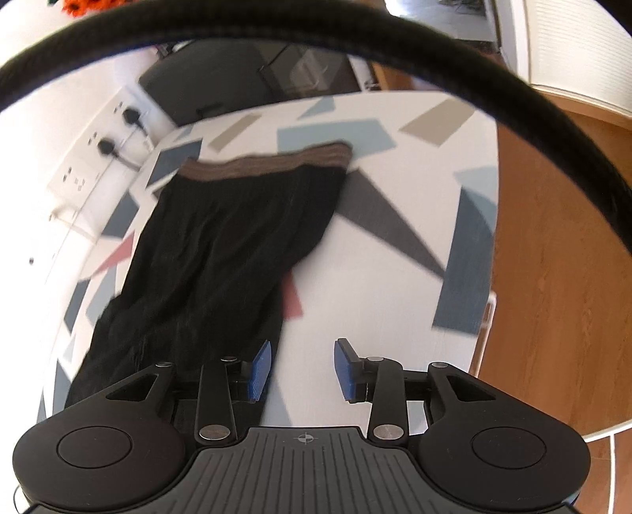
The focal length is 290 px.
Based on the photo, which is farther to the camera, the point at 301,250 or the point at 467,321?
the point at 301,250

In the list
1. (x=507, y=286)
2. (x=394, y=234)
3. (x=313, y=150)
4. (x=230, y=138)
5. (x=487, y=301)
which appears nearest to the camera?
(x=487, y=301)

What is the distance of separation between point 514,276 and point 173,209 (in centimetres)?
103.7

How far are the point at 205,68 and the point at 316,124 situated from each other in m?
0.263

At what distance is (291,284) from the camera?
0.231 meters

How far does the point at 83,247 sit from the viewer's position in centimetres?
45.5

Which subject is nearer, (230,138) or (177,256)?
(177,256)

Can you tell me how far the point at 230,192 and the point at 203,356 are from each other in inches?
7.08

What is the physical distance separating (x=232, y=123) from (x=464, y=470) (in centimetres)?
49.6

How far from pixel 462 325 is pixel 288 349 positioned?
4.76 inches

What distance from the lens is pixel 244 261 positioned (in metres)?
0.257

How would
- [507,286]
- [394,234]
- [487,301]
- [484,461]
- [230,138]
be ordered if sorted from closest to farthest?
1. [484,461]
2. [487,301]
3. [394,234]
4. [230,138]
5. [507,286]

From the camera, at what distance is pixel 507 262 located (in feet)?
2.854

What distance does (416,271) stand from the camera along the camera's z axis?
192 millimetres

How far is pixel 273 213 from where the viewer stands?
0.268 meters

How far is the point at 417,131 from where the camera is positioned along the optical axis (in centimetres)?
25.1

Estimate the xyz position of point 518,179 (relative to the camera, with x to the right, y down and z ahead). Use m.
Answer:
(0.917, -0.389, 0.960)

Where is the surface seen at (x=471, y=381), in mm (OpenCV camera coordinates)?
(52, 34, 75)

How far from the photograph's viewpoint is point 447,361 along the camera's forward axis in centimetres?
15.6

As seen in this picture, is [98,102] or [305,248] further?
[98,102]

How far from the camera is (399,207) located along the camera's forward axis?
22.1 centimetres

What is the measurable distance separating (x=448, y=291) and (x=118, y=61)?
70.9 centimetres

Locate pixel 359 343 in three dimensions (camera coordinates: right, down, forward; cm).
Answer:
(3.6, 4.8, 18.7)
